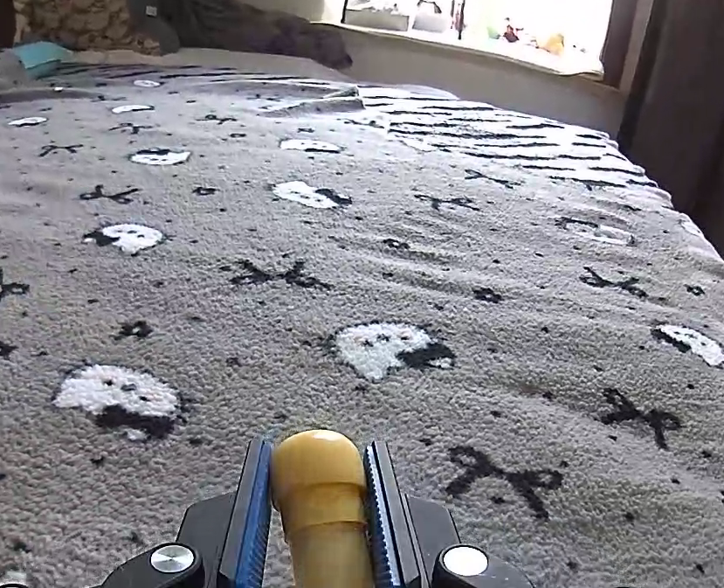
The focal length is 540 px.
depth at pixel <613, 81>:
156.7 centimeters.
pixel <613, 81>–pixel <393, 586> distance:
187.7 centimeters.
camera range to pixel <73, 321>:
41.6 centimeters.
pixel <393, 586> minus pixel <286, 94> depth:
-105.2 centimeters.
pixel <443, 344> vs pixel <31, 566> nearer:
Pixel <31, 566>.
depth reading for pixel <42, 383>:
34.9 centimeters.
